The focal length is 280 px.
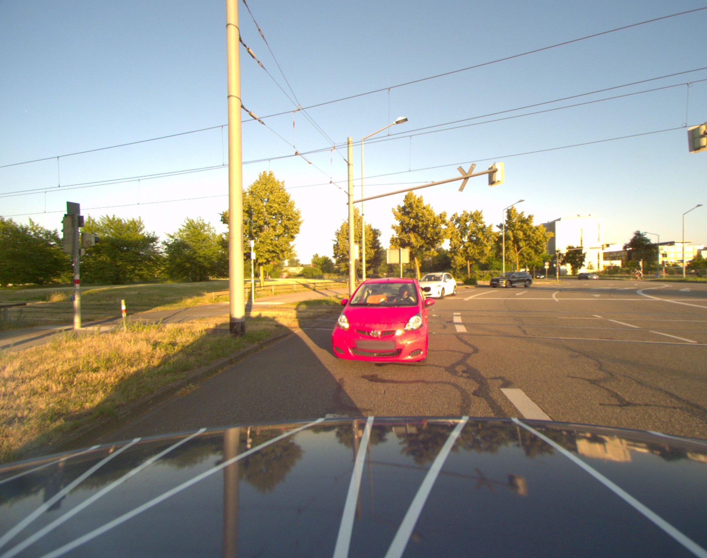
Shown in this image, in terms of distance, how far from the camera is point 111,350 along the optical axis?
20.4 feet

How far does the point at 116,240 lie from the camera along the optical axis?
1513 inches

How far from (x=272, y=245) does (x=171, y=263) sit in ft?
89.8

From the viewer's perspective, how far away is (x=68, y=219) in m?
9.24

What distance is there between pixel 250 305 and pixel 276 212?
333 inches

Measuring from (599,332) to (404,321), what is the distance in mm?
5921

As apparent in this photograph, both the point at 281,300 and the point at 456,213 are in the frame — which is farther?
the point at 456,213

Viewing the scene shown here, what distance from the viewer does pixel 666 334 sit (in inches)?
250

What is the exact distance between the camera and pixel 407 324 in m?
4.61

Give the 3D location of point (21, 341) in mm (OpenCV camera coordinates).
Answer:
(-8873, 1667, 8136)

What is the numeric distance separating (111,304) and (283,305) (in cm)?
1164

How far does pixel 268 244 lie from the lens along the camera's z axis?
836 inches

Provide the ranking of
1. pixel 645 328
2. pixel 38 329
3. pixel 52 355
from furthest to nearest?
pixel 38 329, pixel 645 328, pixel 52 355

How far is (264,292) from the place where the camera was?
2269 centimetres

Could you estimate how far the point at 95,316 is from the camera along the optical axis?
13396 mm

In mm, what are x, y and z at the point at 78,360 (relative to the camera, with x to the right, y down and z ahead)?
(-5092, 1524, 5584)

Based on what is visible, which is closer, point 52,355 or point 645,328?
point 52,355

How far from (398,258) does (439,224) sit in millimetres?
5599

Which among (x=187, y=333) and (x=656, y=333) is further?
(x=187, y=333)

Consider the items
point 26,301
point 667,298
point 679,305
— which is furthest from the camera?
point 26,301

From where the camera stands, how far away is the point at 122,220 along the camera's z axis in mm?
40813

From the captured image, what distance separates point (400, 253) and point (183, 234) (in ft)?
115

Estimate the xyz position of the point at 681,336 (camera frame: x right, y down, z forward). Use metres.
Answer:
(7.77, 1.36, 6.10)
